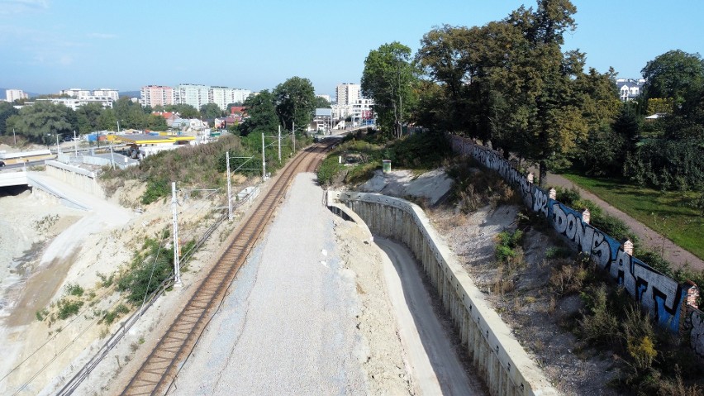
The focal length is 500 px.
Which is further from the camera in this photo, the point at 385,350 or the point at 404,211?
the point at 404,211

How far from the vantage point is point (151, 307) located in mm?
21500

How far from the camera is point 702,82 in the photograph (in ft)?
182

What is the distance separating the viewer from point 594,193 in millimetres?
31641

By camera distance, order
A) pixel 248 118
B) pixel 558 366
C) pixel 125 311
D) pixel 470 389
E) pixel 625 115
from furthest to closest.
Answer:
pixel 248 118 → pixel 625 115 → pixel 125 311 → pixel 470 389 → pixel 558 366

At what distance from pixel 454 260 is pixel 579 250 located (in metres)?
6.94

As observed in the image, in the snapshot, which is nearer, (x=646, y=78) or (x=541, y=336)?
(x=541, y=336)

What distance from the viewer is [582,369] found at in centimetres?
1523

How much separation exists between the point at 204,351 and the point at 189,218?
27.2 meters

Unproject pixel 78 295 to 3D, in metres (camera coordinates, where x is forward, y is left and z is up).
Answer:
(32.34, 17.84, -6.37)

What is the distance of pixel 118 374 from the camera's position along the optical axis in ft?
54.6

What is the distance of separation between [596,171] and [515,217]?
13613 mm

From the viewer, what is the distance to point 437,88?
172ft

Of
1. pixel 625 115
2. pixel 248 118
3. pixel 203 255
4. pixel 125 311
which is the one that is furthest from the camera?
pixel 248 118

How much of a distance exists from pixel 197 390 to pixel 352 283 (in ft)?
34.9

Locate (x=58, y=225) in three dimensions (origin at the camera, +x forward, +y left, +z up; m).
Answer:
(55.25, 32.77, -3.04)

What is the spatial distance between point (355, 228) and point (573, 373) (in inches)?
868

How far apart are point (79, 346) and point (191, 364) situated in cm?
993

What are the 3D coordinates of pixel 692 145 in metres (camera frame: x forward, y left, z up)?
(31.47, -21.66, 3.31)

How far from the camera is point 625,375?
13961 mm

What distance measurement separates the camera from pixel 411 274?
105 ft

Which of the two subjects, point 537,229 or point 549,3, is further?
point 549,3

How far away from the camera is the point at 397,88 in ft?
195
